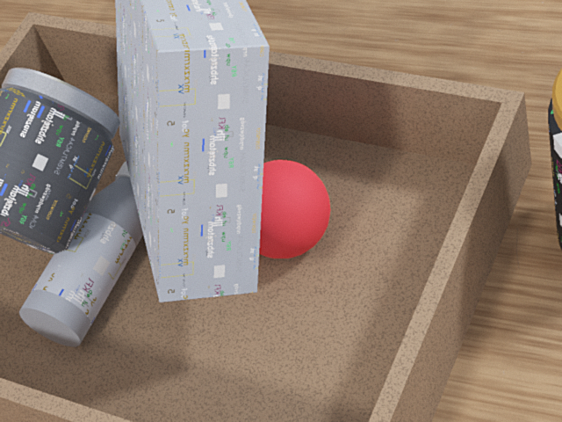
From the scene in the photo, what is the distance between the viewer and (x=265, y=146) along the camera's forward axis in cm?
87.0

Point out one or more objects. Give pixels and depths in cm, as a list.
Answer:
- ball [291, 209]: 75.5 cm
- box [194, 139]: 64.6 cm

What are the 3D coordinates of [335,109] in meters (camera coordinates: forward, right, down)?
(0.830, 0.039, -0.072)

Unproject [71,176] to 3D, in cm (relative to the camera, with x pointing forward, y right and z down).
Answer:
(75.1, -13.5, -2.2)

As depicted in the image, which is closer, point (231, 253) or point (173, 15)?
point (173, 15)

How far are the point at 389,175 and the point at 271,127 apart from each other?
106mm

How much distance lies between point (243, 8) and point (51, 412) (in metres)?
0.26

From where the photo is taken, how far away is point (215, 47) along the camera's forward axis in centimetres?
61.9

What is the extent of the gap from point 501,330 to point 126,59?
0.993 feet

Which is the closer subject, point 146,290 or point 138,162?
point 138,162

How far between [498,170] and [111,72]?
13.28 inches

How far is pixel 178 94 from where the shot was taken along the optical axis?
2.060ft

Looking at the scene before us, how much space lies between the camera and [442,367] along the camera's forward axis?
2.313ft

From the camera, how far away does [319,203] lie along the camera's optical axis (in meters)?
0.77

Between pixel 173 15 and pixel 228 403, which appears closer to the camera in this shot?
pixel 173 15

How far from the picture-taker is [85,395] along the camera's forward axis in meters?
0.78

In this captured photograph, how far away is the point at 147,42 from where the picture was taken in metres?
0.65

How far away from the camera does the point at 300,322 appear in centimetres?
77.0
